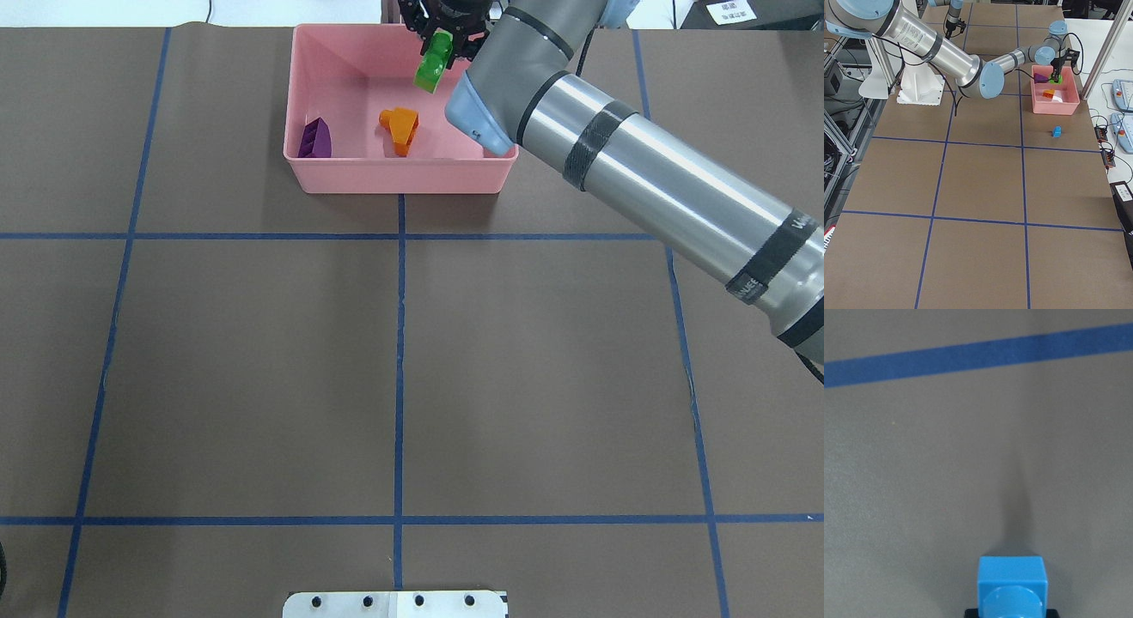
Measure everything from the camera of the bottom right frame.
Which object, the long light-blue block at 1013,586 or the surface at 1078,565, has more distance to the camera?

the surface at 1078,565

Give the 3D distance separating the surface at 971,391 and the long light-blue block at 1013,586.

8.7 cm

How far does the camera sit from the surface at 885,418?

13.5 cm

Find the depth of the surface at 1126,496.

14.0 cm

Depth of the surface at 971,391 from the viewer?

12.9 cm

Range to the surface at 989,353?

12.3 cm

